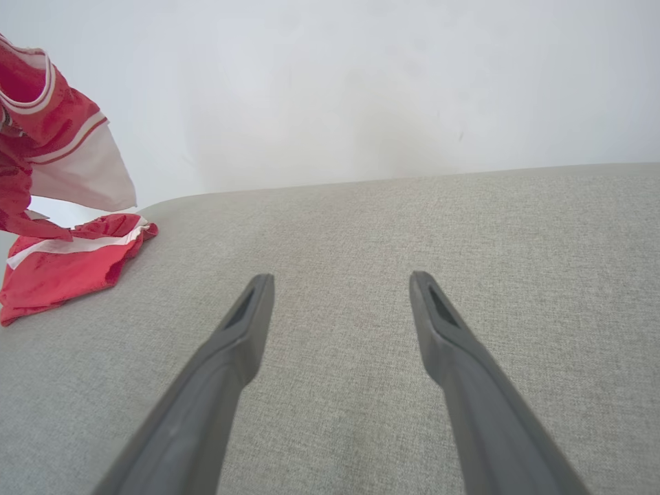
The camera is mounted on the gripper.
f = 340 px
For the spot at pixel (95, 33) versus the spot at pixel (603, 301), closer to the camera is the spot at pixel (603, 301).
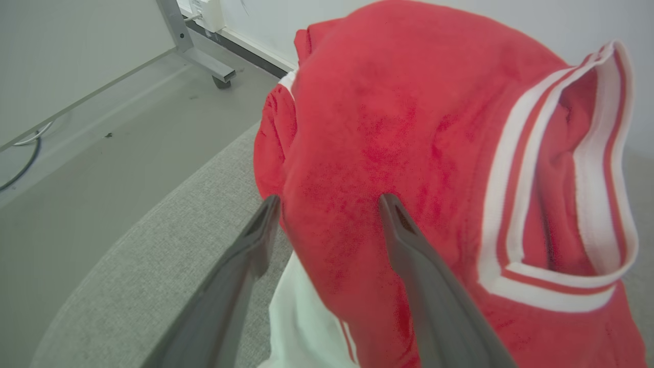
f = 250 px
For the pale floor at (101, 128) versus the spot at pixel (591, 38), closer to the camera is the spot at pixel (591, 38).
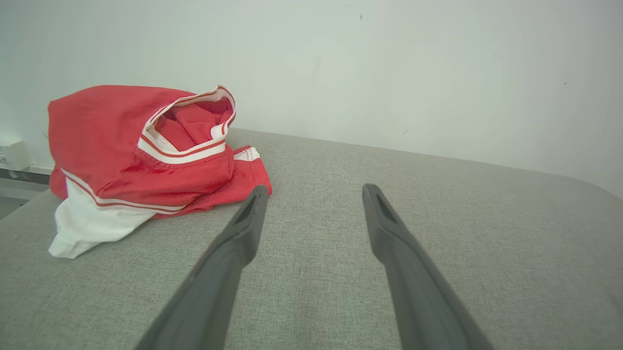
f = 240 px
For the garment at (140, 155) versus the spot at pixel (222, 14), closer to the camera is the garment at (140, 155).
